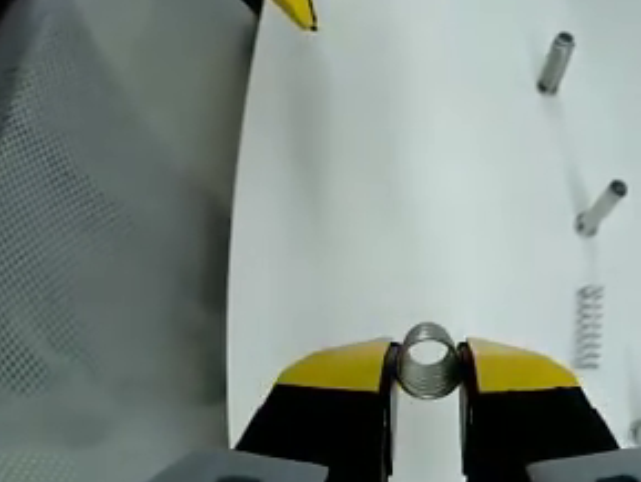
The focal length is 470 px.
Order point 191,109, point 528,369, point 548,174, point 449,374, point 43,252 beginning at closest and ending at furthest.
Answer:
point 528,369, point 449,374, point 43,252, point 548,174, point 191,109

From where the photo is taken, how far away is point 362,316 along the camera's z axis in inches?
11.01

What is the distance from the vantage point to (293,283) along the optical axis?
0.963 ft

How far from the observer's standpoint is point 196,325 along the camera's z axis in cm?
33.2

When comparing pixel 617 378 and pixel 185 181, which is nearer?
pixel 617 378

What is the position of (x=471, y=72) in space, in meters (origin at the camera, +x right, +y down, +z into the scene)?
(0.112, -0.125, 0.322)

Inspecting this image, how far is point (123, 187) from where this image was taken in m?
0.312

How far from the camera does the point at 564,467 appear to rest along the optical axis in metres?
0.058

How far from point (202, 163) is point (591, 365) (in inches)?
12.10

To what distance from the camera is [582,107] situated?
0.296 m

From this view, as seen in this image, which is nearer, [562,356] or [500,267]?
[562,356]

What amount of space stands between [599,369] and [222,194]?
11.62 inches

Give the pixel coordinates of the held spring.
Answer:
[426,363]

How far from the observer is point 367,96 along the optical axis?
0.330 meters

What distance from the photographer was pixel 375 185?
0.305 m

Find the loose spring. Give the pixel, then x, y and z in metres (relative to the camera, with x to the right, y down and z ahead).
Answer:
(588,325), at (0.157, 0.058, 0.250)

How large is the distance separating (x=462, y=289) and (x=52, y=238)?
0.257 meters

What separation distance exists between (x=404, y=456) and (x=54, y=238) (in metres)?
0.243

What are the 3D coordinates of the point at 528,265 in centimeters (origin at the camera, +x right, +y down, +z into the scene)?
(12.6, 1.9, 26.9)
